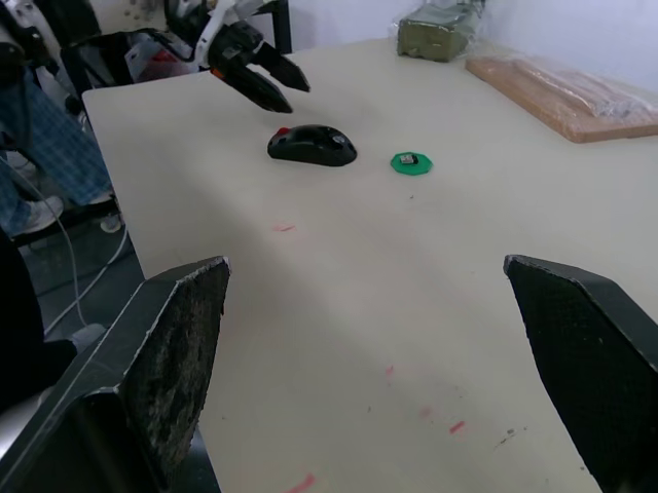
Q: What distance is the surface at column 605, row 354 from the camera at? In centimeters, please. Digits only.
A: 6.6
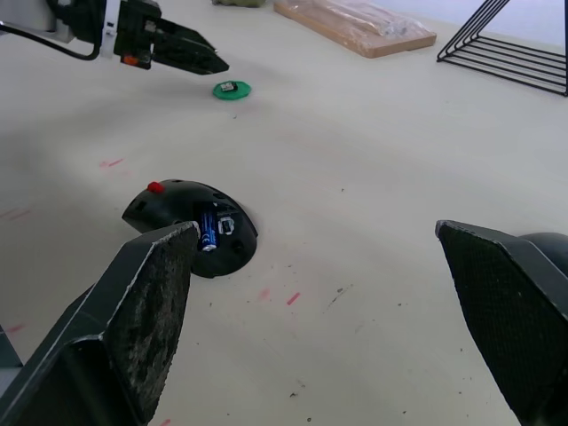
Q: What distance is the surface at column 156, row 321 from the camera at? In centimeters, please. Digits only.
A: 7.1
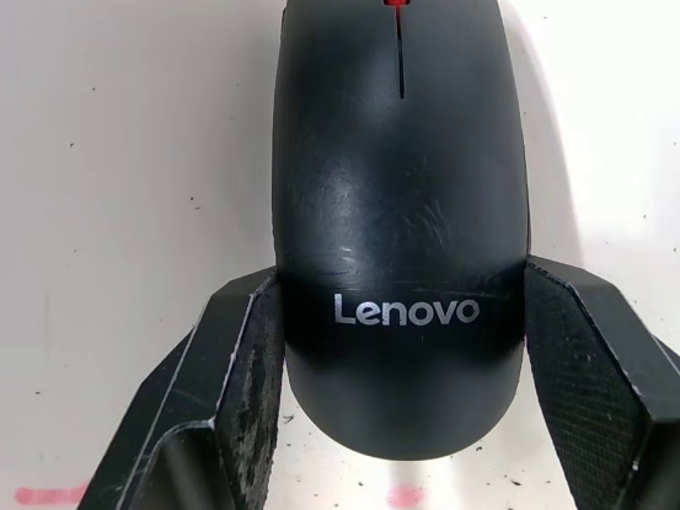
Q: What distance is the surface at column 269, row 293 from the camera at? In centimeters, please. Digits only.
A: 8.7
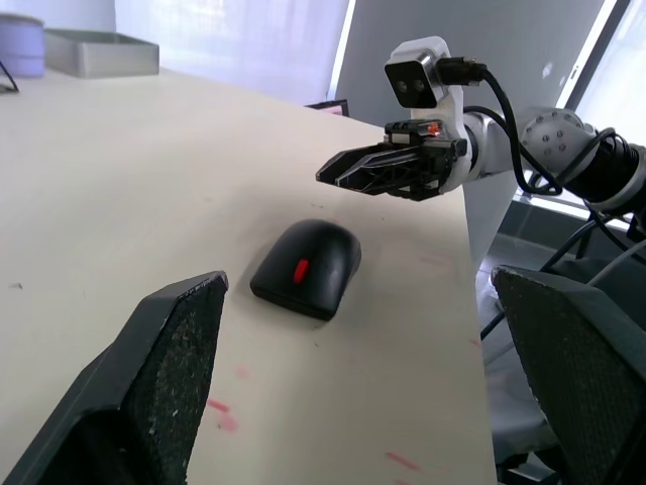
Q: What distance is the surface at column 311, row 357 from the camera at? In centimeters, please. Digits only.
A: 21.4
